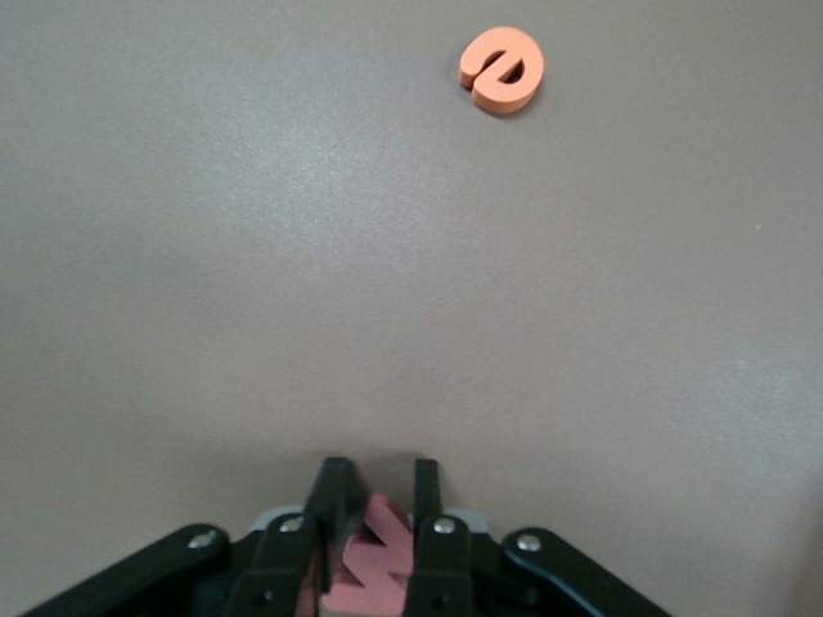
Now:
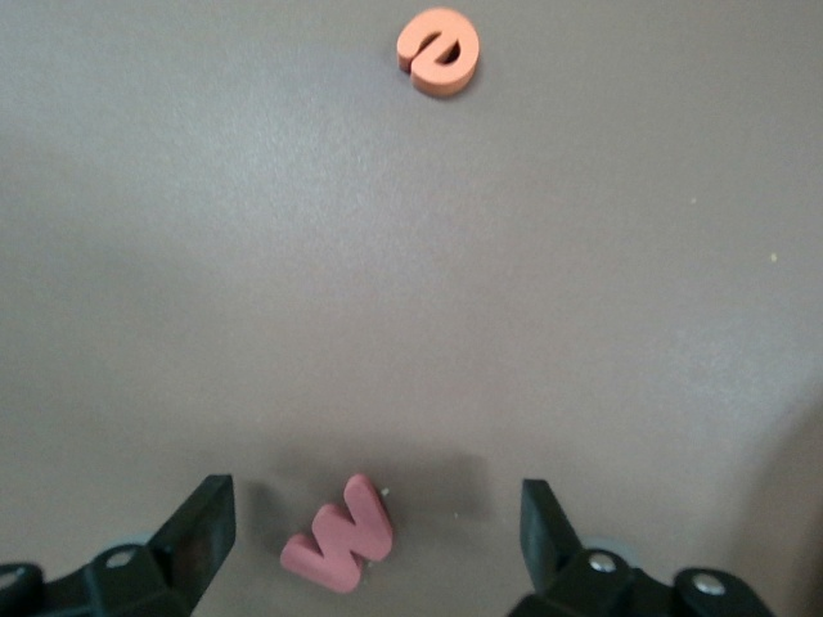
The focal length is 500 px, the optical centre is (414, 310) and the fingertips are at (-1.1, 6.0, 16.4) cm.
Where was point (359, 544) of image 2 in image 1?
[394, 564]
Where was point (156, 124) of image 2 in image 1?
[215, 135]
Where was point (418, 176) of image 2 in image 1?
[476, 194]
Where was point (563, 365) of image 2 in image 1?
[618, 391]
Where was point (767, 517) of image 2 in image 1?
out of view
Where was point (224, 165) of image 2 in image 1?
[281, 177]
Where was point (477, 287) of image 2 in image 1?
[533, 308]
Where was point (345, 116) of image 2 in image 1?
[404, 132]
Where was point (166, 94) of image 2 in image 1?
[226, 105]
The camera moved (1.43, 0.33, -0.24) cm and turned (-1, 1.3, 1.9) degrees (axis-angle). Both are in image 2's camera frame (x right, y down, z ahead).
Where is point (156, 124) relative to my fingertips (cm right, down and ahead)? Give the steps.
Match in image 1: (215, 135)
Lens distortion: small
Without the rotation = (215, 135) rotated by (1, -1.3, -1.9) degrees = (194, 130)
Parallax in x = 194 − 156 = 38 px
Pixels from centre = 194 − 414 = -220 px
Depth = (focal length × move right − pixels from centre × move ahead) / parallax = (500 × 1.43 − (-220) × (-0.24)) / 38 = (715 − 52.8) / 38 = 662.2 / 38 = 17.4 cm
Right of the camera ≈ -9.1 cm
Down from the camera ≈ -6.6 cm
From the fingertips = (right, down, depth) − fingertips = (-9.1, -6.6, 17.4) − (-1.1, 6.0, 16.4) = (-8.0, -12.6, 1.0) cm
Between the fingers? no
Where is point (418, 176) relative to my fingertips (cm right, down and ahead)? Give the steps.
Match in image 1: (476, 194)
Lens distortion: small
Without the rotation = (476, 194) rotated by (1, -1.3, -1.9) degrees = (461, 183)
Parallax in x = 461 − 418 = 43 px
Pixels from centre = 461 − 414 = 47 px
Depth = (focal length × move right − pixels from centre × move ahead) / parallax = (500 × 1.43 − 47 × (-0.24)) / 43 = (715 − (-11.28)) / 43 = 726.28 / 43 = 16.9 cm
Right of the camera = (x − centre x) × depth / focal length = (418 − 414) × 16.9 / 500 = 0.1 cm
Down from the camera = (y − centre y) × depth / focal length = (176 − 310) × 16.9 / 500 = -4.5 cm
From the fingertips = (right, down, depth) − fingertips = (0.1, -4.5, 16.9) − (-1.1, 6.0, 16.4) = (1.2, -10.5, 0.5) cm
Between the fingers? no
